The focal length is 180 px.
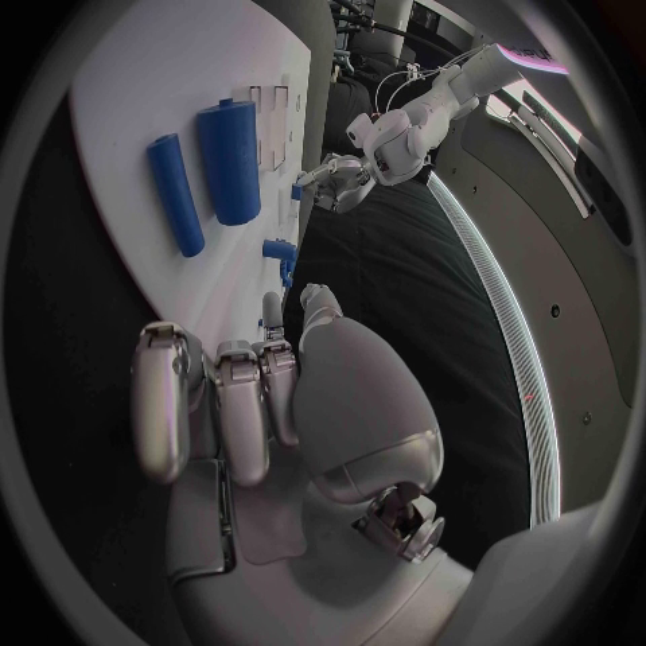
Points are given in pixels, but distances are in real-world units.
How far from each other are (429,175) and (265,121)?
13.443ft

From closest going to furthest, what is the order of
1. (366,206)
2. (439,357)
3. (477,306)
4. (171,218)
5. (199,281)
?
(171,218)
(199,281)
(439,357)
(477,306)
(366,206)

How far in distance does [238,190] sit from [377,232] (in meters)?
1.69

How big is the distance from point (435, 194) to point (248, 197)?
328.8 centimetres

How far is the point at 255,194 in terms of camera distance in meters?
0.11

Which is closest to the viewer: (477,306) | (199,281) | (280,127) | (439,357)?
(199,281)

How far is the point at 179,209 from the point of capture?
0.07 m

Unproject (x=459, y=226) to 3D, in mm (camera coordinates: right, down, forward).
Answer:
(1927, -1044, 1908)

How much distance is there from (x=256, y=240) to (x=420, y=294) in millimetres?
1358

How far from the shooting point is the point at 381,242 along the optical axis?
148.5 centimetres

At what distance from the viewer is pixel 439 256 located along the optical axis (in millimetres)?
1518

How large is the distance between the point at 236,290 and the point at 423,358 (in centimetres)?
113.2

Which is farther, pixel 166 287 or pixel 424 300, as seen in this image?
pixel 424 300

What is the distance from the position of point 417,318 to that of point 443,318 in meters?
0.24

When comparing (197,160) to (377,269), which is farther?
(377,269)

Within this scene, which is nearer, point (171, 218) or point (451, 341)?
point (171, 218)

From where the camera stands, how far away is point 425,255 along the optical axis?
1.49 metres

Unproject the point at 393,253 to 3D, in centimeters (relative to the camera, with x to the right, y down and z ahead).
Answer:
(64.0, -46.7, 142.8)

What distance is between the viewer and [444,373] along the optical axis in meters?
0.96

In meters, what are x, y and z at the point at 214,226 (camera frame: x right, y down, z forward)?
(-0.078, -0.058, 0.118)

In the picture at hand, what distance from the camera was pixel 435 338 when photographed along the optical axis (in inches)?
42.30

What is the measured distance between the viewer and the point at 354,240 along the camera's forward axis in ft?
4.79

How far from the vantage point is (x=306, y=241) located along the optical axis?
1378mm
